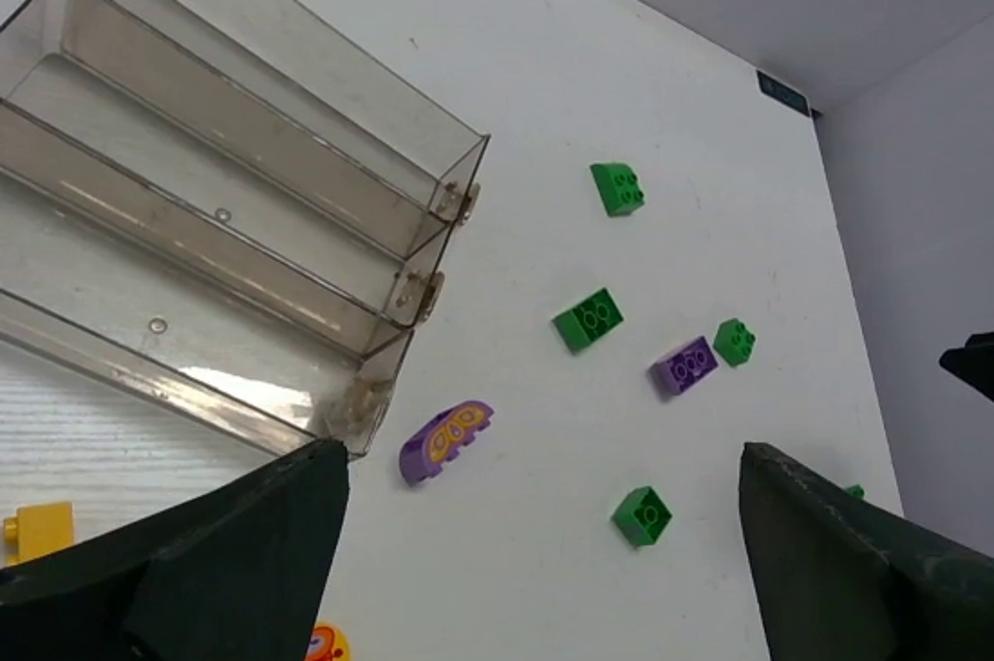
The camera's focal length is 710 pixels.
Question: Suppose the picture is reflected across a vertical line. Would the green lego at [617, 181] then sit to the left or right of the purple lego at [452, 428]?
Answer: left

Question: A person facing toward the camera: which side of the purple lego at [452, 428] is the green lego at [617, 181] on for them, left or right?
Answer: left

